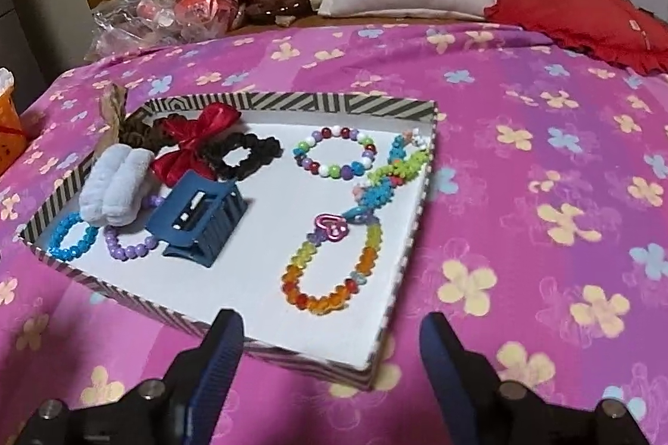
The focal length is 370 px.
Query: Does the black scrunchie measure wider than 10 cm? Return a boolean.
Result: false
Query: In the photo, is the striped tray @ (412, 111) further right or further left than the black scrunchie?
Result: right
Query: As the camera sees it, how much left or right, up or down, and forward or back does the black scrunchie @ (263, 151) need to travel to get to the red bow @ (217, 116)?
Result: 6 cm to the left / 5 cm up / 4 cm forward
